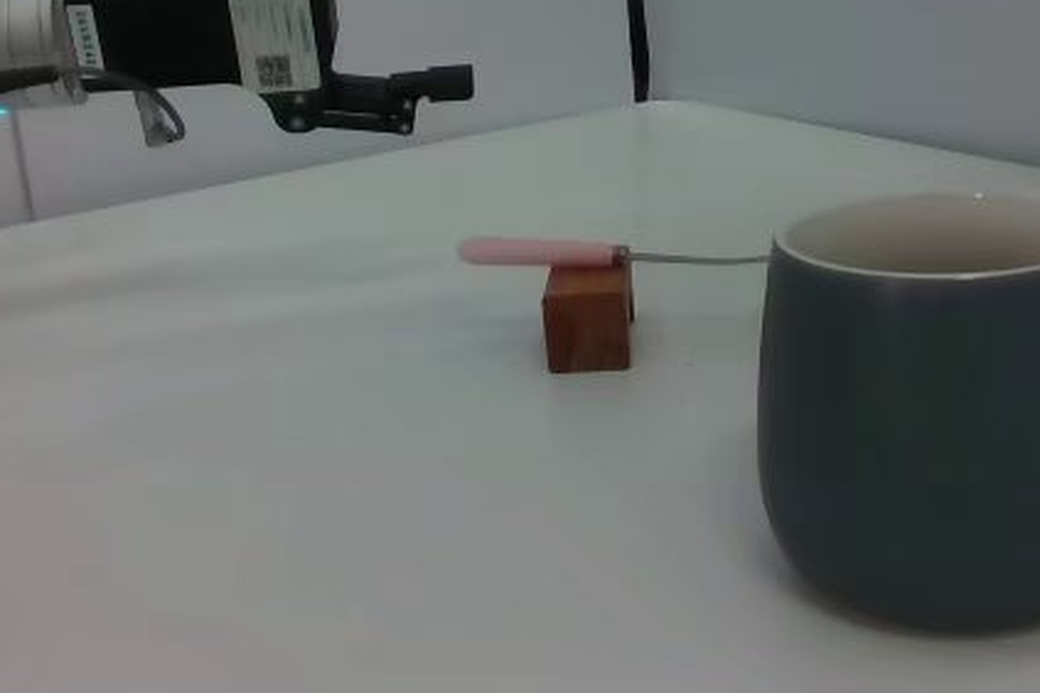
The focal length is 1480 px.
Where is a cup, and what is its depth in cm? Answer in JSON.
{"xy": [960, 352], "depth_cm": 32.6}
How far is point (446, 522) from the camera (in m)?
0.42
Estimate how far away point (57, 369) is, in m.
0.59
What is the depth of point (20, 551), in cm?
43.0
